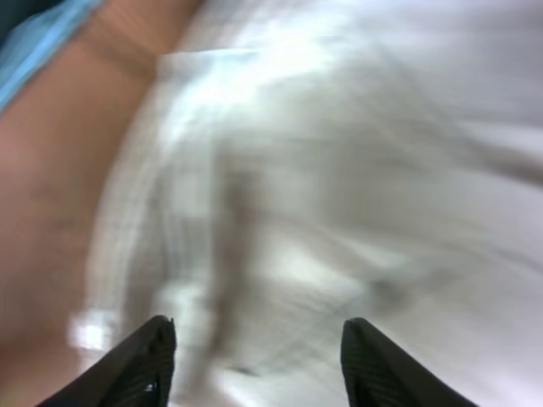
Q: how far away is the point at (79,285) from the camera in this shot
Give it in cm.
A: 28cm
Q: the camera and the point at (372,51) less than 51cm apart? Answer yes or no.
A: Yes
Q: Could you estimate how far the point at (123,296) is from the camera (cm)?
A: 27cm
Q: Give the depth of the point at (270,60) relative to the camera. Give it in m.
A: 0.25m
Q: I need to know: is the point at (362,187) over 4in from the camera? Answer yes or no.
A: Yes
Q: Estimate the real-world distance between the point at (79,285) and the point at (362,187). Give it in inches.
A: 9in
